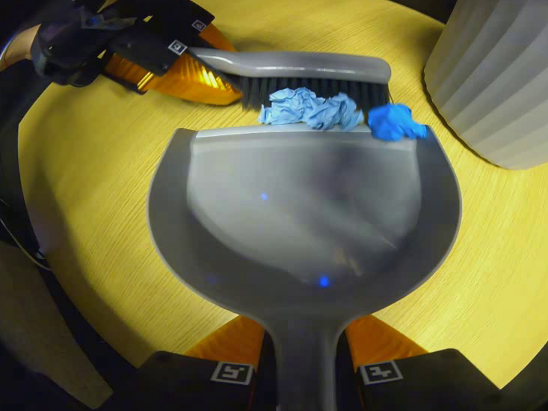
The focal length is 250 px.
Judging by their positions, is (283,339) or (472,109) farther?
(472,109)

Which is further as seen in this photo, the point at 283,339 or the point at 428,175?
the point at 428,175

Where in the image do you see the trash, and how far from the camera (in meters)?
(337,112), 0.169 meters

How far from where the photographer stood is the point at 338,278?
0.152 meters

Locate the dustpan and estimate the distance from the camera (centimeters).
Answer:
(300, 209), 17.2 centimeters

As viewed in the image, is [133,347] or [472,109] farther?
[133,347]

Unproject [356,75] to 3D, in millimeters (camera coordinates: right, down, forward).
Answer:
(63, -117, 154)

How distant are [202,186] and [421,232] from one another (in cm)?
17.1

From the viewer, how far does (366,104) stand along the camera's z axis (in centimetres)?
16.9

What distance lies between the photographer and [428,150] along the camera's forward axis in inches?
6.01

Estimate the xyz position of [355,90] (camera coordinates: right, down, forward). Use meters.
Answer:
(0.065, -0.109, 0.168)

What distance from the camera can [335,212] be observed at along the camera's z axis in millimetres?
168

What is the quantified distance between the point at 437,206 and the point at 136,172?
10.89 inches

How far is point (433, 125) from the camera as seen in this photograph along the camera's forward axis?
18.7cm

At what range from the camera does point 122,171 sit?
0.226m

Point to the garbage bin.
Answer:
[524,89]

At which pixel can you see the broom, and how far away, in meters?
(300,71), 0.160 meters

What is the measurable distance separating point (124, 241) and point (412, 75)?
376 mm

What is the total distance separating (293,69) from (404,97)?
5.00 inches

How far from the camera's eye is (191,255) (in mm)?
150

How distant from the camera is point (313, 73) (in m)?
0.160
